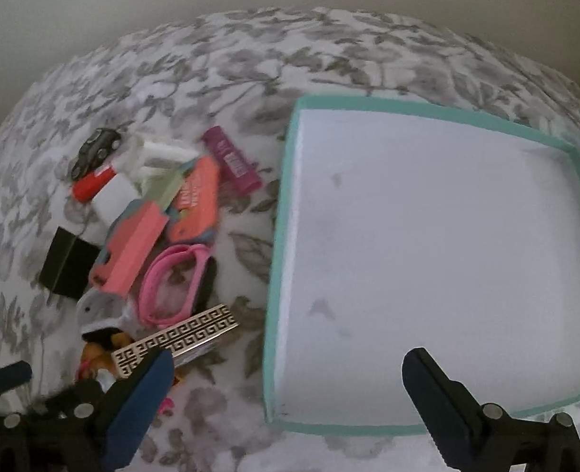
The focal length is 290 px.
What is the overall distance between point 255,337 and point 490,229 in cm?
18.7

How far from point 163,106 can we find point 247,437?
0.325 m

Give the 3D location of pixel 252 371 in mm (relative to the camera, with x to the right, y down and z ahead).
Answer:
(-23, 83, 166)

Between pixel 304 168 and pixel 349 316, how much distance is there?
4.49 inches

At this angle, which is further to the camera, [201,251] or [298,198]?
[298,198]

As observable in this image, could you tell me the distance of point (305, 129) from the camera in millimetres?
234

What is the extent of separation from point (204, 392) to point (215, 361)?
22 millimetres

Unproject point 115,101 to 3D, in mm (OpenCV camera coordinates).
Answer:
(-233, -189, 318)

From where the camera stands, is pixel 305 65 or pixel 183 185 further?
pixel 305 65

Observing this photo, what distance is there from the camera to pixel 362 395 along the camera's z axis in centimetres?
15.1

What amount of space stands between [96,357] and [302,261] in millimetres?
155

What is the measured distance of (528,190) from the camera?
0.638ft

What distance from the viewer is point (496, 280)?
168mm

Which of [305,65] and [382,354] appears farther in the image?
[305,65]

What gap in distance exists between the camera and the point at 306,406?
153mm

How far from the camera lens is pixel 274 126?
0.249 m

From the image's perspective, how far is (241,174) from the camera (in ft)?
0.716

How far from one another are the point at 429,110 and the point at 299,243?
15.7 cm

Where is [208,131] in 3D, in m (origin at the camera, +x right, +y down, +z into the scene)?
(-0.072, -0.094, 0.244)

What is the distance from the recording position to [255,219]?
21.1 cm

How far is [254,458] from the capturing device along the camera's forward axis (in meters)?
0.141

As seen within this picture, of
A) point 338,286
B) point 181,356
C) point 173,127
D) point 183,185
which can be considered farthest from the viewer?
point 173,127

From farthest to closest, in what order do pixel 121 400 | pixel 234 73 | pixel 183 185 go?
pixel 234 73 → pixel 183 185 → pixel 121 400
